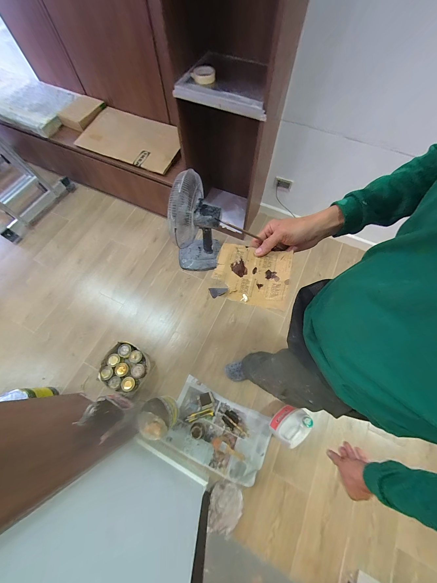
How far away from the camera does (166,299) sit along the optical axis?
140.9 cm

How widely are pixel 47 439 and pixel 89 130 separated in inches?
63.52

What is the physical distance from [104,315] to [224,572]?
4.552 ft

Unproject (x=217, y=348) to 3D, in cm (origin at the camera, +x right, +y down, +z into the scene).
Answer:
(-0.9, 35.0, 127.4)

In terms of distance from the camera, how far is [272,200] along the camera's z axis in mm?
1493

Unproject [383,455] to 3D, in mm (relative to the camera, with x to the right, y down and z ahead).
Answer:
(796, 790, 1005)

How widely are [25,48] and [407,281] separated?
2.069 m

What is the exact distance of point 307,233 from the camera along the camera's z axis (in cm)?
36.3

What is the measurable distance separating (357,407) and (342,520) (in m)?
1.126

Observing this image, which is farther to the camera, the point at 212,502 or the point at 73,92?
the point at 73,92

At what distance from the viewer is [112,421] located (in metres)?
1.010

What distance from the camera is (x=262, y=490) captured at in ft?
3.344

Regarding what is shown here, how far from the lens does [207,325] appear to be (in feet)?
4.468

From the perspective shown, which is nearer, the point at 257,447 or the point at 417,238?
the point at 417,238

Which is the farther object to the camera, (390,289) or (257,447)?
(257,447)

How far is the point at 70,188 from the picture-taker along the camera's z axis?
165.4 cm

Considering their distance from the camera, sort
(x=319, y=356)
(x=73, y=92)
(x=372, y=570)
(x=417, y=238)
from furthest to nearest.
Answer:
1. (x=73, y=92)
2. (x=372, y=570)
3. (x=319, y=356)
4. (x=417, y=238)

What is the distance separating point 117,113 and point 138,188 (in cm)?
45.8

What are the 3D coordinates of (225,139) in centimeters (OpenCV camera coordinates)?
(3.7, -75.1, 103.2)

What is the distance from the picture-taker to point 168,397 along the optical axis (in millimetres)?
1151

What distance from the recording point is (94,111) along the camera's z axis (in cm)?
135.1

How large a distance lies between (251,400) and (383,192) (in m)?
1.129

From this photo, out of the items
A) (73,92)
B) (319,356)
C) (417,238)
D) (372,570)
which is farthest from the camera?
(73,92)
